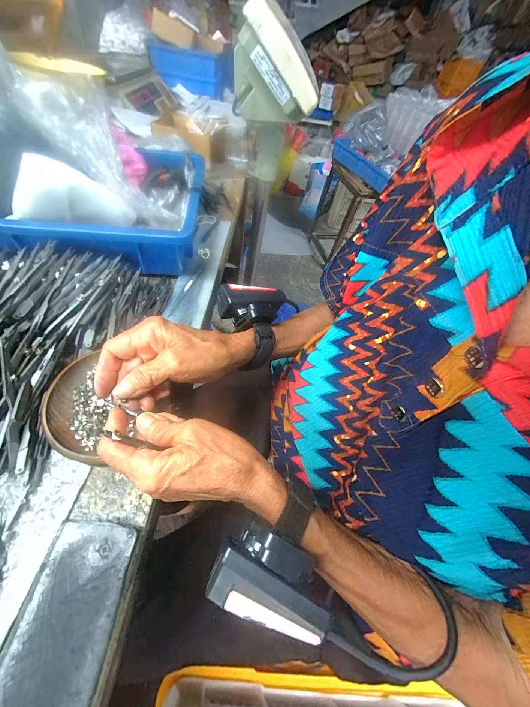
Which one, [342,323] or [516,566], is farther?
[342,323]

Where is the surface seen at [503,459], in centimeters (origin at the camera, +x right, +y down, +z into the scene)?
(12.4, 5.5, 15.3)

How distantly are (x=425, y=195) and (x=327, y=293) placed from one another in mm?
133

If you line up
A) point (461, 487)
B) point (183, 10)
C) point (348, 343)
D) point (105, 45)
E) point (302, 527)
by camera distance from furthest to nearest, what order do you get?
point (183, 10) > point (105, 45) > point (348, 343) > point (302, 527) > point (461, 487)

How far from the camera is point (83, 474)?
0.23 metres

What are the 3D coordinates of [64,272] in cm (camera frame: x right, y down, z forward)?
(-23.0, -9.4, 28.4)

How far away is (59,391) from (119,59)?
4.471 ft

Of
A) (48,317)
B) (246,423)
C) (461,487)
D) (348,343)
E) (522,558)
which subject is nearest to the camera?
(522,558)

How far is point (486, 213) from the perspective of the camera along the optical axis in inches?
5.43

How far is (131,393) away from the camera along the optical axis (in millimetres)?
216

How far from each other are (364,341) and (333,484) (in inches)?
5.26

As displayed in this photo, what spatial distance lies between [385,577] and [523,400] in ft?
0.47

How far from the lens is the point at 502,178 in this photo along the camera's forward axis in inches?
5.31

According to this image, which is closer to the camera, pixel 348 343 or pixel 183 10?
pixel 348 343

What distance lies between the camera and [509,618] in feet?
0.58

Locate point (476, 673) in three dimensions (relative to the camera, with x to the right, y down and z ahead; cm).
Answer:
(12.0, 18.3, 17.5)

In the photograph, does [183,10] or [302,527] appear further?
[183,10]

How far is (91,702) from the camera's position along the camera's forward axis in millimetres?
160

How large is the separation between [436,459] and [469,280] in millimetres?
110

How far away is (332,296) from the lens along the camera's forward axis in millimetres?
303

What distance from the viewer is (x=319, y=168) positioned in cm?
181.1

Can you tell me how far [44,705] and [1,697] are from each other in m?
0.02

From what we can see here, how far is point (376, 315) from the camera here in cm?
21.4
